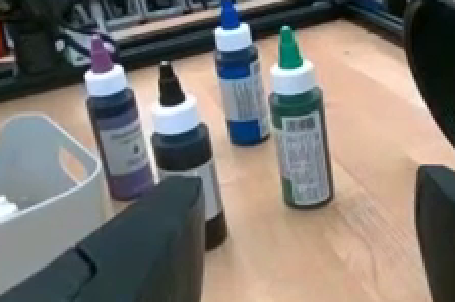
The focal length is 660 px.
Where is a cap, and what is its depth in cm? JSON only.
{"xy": [293, 73], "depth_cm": 40.8}
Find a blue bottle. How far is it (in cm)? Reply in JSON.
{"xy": [234, 47], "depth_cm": 50.5}
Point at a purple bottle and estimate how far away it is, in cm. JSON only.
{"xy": [112, 104], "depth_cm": 45.8}
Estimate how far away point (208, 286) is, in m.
0.372
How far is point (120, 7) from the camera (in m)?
2.239
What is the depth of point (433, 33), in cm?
36.4
